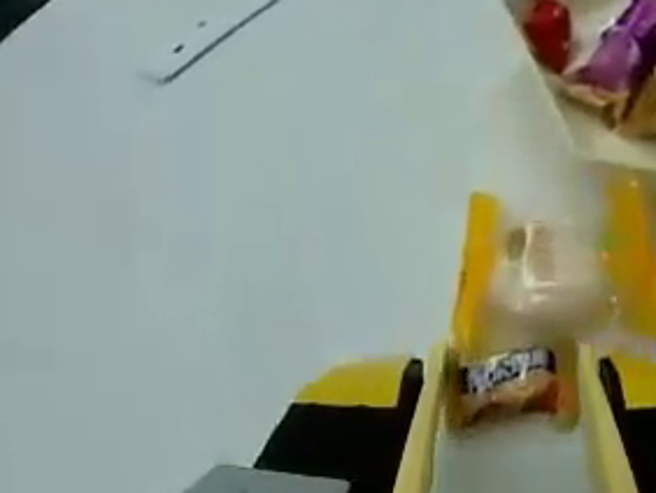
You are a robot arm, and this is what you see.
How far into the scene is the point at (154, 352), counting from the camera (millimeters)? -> ~200 millimeters
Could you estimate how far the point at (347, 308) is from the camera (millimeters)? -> ~180 millimeters
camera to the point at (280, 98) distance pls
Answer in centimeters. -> ~27.2 centimeters
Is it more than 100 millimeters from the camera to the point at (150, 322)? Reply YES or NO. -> YES
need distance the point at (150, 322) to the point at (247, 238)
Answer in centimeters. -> ~6.0 centimeters
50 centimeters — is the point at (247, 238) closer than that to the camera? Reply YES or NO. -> YES
